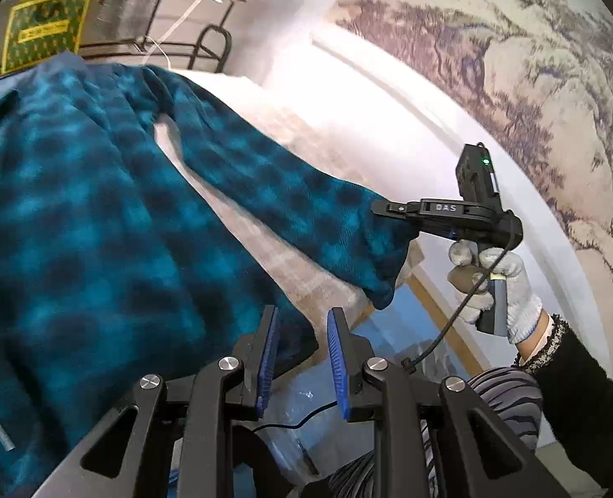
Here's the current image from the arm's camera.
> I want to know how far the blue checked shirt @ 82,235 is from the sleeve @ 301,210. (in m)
0.223 metres
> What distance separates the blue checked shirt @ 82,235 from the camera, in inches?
5.2 inches
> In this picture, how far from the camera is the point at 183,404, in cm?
6.1 centimetres
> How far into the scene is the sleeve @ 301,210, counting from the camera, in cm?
28.7 centimetres
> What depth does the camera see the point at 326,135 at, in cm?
99.4 centimetres
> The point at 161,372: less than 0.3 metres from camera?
Yep
